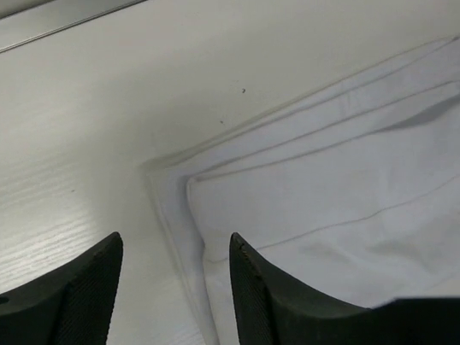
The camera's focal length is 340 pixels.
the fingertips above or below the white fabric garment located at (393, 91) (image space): Below.
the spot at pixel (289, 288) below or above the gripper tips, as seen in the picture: Below.
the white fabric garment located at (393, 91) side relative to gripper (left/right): Right.
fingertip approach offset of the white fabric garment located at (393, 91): 7.0 in.
